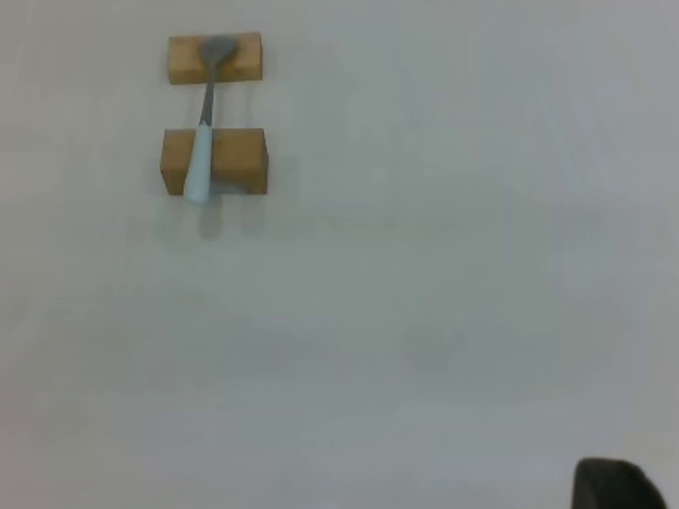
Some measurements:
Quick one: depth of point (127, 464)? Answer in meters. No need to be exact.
About 0.47m
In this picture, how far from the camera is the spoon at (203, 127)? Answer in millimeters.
About 544mm
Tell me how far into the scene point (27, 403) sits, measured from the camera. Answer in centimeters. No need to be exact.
About 49cm
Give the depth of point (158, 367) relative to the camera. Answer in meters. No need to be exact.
About 0.50m
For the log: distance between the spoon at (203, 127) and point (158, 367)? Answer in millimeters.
About 146mm
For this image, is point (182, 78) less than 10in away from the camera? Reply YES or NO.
NO
